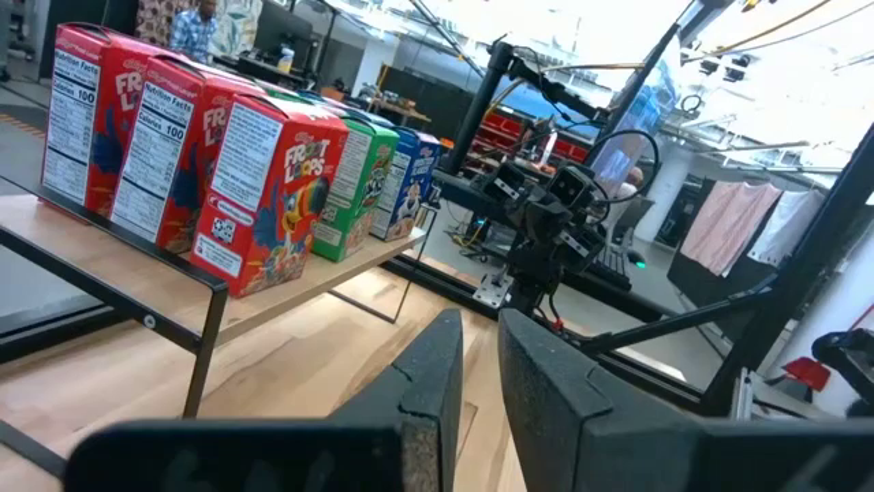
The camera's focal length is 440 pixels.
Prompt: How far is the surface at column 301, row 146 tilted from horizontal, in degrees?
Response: 88

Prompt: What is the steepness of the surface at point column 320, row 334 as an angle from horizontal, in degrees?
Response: 0

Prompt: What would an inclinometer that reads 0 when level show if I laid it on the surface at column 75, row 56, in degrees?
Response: 88

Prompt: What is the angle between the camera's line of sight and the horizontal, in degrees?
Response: 17

